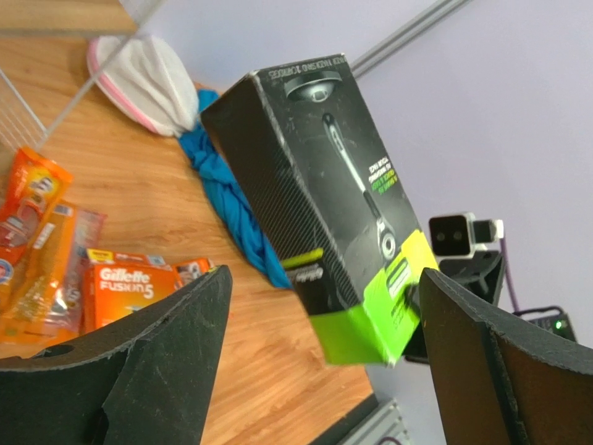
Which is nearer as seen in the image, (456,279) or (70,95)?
(456,279)

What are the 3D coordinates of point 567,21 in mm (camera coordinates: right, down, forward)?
(504, -373, 702)

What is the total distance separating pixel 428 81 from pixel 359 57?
180 mm

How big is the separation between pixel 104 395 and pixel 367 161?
215mm

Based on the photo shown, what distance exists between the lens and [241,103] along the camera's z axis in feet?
0.698

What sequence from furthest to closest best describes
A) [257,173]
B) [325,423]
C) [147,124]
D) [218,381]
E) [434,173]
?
1. [434,173]
2. [325,423]
3. [147,124]
4. [218,381]
5. [257,173]

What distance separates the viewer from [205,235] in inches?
26.39

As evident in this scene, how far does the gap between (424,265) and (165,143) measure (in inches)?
21.26

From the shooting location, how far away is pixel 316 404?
2.284 feet

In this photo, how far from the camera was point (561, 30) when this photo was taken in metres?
0.709

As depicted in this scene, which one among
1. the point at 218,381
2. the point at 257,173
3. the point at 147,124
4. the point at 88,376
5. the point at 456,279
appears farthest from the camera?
the point at 147,124

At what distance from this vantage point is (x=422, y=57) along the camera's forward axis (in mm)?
862

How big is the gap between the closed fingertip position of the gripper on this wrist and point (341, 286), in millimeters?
80

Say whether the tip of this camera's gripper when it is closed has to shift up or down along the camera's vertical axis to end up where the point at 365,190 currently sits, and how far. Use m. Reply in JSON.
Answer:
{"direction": "up", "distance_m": 0.041}

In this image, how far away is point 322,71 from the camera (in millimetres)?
242

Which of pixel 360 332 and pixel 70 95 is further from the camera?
pixel 70 95

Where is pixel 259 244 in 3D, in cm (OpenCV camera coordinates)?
(-6.3, 3.8, 70.7)

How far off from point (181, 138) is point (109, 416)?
690mm

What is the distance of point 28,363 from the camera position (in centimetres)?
6.7

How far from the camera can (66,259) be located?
18.10 inches

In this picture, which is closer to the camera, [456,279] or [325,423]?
[456,279]

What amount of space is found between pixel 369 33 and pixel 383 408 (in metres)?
0.814

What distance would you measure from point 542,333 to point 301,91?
0.181 meters

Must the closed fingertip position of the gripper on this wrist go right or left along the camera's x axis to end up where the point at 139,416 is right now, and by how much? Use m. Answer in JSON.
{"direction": "left", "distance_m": 0.041}

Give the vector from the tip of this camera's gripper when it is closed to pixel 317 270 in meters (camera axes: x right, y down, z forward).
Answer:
(0.001, 0.007, 0.078)

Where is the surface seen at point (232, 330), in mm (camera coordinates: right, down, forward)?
(-98, 167, 627)

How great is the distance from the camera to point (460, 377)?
0.100 meters
